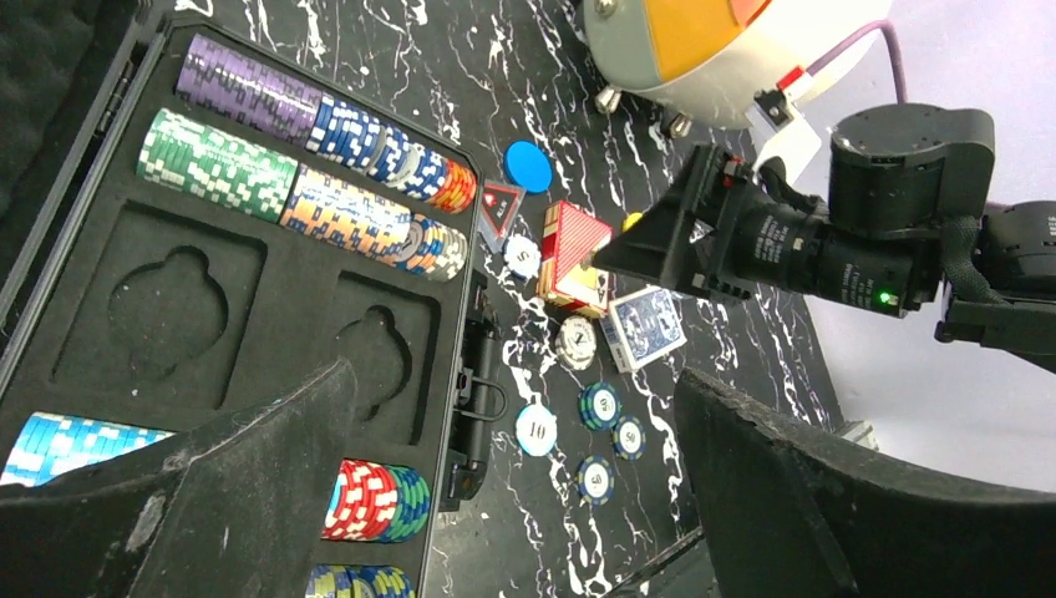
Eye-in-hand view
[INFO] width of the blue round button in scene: 51 mm
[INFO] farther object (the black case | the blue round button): the blue round button
